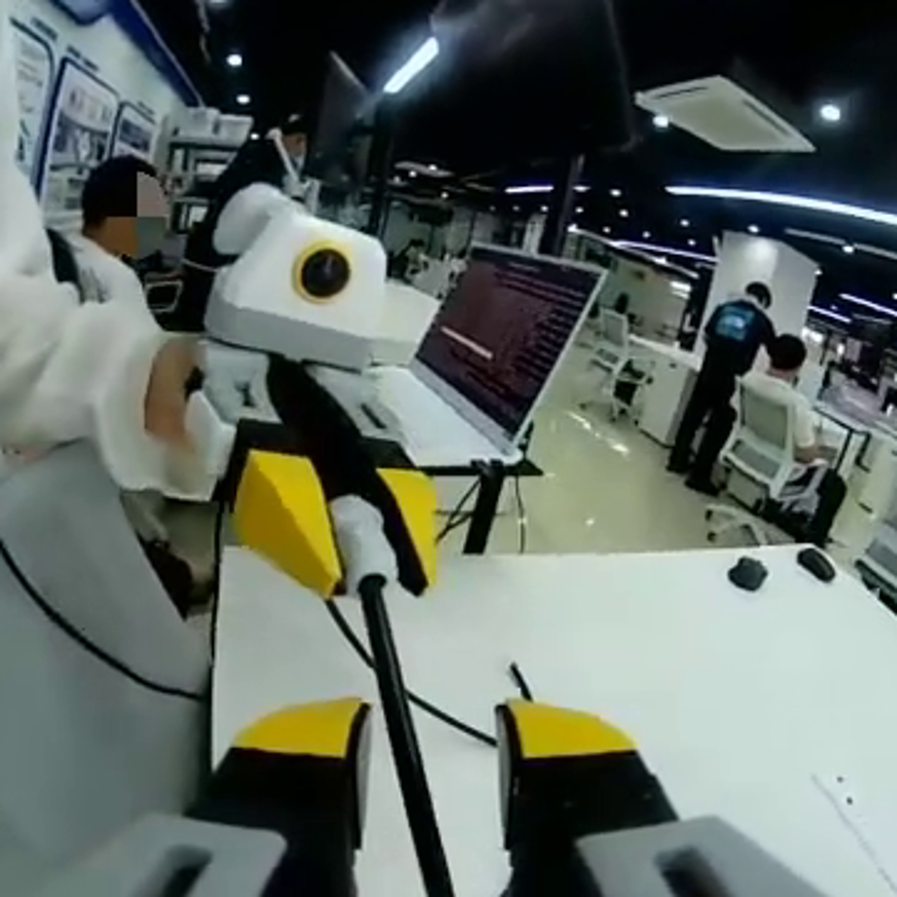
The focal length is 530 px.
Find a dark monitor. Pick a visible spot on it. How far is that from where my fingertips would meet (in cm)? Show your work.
Where the fingertips would meet: pixel (457, 712), depth ≈ 12.5 cm
Dark monitor: pixel (499, 337), depth ≈ 67.7 cm
Ahead = object depth − fingertip depth = 67.7 − 12.5 = 55.2 cm
Right of the fingertips ≈ 7.2 cm
Down from the fingertips ≈ -24.0 cm
Distance = √(ahead² + right² + down²) = √(55.2² + 7.2² + (-24.0)²) = 60.6 cm
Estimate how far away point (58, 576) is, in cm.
25.1
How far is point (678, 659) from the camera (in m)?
0.564
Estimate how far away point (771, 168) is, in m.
3.247
